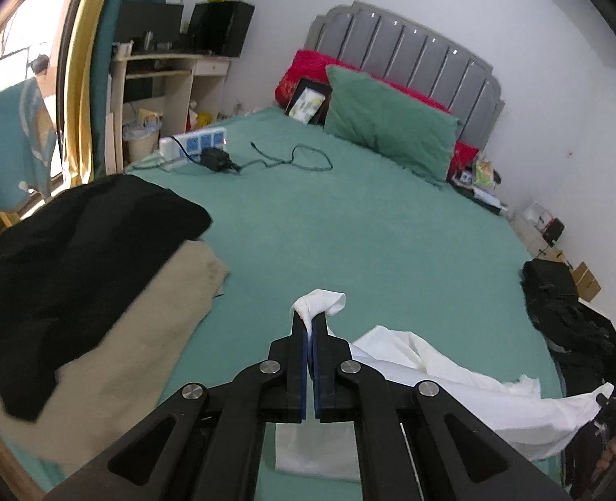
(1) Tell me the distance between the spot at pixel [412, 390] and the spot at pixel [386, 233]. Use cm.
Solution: 48.7 cm
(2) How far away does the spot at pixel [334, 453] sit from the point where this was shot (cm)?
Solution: 17.9 cm
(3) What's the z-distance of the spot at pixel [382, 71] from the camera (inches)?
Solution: 51.1 in
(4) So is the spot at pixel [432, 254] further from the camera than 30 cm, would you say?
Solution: yes
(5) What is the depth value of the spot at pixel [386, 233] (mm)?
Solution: 527 mm
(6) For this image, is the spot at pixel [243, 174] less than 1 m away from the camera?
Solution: yes
